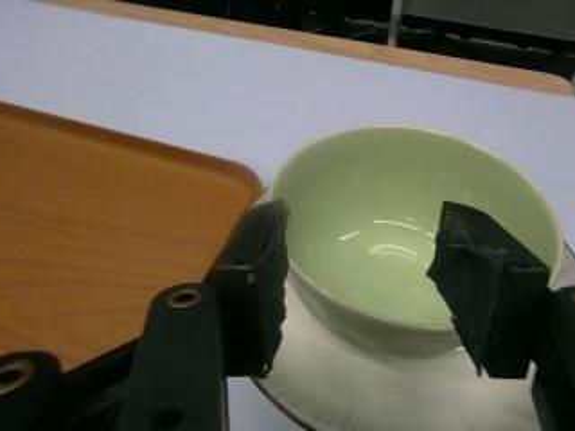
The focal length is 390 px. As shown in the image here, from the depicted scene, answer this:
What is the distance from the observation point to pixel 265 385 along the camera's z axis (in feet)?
0.54

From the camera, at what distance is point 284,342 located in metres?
0.20

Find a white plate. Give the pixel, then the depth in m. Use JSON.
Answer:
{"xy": [360, 392], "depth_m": 0.177}

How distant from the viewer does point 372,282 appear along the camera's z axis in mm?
209

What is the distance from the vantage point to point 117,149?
1.043 feet

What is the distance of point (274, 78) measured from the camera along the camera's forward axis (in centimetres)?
40.3

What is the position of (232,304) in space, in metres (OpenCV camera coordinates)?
(-0.010, 0.016, 0.073)

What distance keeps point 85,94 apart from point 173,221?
0.21 metres

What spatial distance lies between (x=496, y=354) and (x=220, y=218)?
21.1 cm

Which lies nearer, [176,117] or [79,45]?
[176,117]

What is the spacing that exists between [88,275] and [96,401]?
0.19 metres

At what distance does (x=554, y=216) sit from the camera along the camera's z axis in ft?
0.51

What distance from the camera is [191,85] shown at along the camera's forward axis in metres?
0.40

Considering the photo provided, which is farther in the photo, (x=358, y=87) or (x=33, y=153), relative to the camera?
(x=358, y=87)

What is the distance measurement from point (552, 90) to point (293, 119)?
0.30 metres

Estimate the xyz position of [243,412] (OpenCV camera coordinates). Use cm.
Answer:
(-2.0, 8.9, 17.9)

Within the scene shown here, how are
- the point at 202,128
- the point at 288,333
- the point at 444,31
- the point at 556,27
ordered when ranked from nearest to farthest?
1. the point at 288,333
2. the point at 202,128
3. the point at 556,27
4. the point at 444,31

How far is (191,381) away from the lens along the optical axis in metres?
0.05

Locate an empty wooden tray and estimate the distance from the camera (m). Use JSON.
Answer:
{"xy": [60, 214], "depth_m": 0.271}

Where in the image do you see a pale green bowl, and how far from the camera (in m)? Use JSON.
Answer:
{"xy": [392, 193], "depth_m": 0.215}
